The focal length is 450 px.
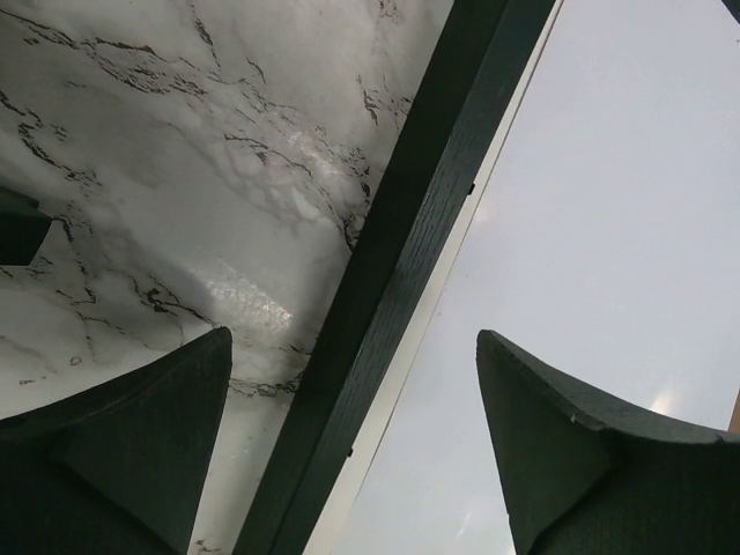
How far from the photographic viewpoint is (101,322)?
0.455 feet

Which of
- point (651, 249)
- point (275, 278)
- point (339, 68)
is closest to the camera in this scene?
point (339, 68)

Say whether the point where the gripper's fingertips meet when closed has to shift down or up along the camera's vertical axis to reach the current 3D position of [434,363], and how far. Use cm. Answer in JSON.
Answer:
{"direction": "down", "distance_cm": 2.1}

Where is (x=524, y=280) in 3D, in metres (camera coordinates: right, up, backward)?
(0.077, 0.001, -0.231)

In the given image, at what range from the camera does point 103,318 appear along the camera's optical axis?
0.14 metres

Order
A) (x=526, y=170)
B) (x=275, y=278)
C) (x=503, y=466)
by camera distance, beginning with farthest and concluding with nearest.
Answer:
(x=526, y=170), (x=275, y=278), (x=503, y=466)

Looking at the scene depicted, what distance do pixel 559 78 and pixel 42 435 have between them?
0.666 feet

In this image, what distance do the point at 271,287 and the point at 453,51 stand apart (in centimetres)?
10.1

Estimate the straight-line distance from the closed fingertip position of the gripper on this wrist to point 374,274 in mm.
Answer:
26

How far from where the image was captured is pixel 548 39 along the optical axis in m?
0.17

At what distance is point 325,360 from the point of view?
0.583 ft

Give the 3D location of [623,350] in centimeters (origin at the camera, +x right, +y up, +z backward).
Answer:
(17.0, -4.6, -30.7)

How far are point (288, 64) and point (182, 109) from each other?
3.3cm

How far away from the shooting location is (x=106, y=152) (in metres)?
0.12

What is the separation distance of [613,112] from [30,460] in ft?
0.79

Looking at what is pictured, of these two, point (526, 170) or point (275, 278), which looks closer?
point (275, 278)

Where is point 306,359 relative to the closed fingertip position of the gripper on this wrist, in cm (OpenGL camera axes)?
(-2.1, -1.2, -3.8)

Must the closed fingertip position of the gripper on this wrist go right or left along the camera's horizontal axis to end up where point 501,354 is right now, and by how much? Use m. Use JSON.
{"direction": "right", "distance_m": 0.041}

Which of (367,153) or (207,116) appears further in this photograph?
(367,153)

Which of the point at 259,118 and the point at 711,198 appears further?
the point at 711,198

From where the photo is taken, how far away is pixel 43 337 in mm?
132

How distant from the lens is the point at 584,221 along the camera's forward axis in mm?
232

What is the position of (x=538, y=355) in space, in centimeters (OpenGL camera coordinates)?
(9.6, -4.2, -26.3)

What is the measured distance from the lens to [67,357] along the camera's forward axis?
0.454 feet

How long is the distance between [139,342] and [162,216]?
0.04 metres

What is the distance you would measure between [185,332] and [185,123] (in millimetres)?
69

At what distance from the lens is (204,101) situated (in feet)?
0.41
